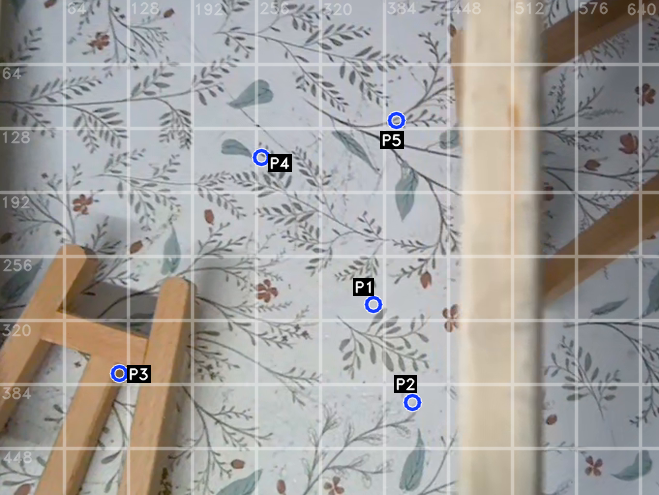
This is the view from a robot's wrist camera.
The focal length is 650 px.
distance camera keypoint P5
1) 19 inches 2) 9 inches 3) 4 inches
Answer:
1)
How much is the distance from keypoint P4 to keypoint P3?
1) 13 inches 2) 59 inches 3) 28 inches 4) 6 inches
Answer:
4)
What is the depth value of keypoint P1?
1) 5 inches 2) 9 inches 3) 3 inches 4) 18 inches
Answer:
4)
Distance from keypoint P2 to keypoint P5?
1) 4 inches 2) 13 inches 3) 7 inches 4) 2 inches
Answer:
3)
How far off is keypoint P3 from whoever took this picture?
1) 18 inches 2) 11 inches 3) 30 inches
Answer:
1)
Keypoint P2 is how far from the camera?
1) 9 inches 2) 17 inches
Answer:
2)
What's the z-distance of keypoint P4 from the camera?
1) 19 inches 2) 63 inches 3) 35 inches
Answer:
1)
